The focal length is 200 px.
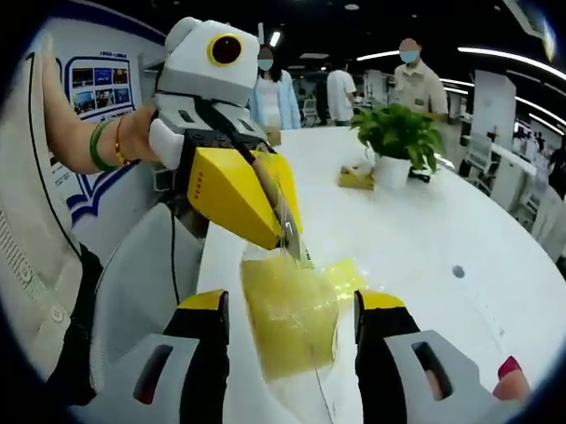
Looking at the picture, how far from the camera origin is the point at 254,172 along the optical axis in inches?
3.07

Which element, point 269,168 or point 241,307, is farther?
point 241,307

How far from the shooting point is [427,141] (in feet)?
1.653

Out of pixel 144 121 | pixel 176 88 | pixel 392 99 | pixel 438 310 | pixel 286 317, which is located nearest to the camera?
pixel 286 317

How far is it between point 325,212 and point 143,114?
1.742ft

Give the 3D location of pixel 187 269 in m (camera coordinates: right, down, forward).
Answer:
(-0.232, 0.142, 0.428)

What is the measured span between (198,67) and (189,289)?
0.443m

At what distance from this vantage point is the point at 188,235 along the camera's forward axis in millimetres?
471

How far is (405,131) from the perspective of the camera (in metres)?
0.519

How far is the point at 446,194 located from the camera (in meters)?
0.606

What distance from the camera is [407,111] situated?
1.612 feet

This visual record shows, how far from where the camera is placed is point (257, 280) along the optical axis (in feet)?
0.289

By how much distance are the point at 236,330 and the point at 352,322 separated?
208 mm

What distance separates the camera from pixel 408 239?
44.6cm

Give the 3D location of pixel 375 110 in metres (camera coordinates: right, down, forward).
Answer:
(0.325, -0.360, 0.577)

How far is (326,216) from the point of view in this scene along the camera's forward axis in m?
0.564

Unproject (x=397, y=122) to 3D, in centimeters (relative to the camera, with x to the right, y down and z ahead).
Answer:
(37.2, -29.1, 51.7)

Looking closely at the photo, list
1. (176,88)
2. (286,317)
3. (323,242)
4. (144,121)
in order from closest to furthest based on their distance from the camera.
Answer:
(286,317), (176,88), (144,121), (323,242)

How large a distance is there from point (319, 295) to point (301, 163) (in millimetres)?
909

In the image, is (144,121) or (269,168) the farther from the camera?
(144,121)

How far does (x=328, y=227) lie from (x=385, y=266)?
191 mm

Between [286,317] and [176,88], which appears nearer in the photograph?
[286,317]

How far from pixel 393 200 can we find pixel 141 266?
29.05 inches
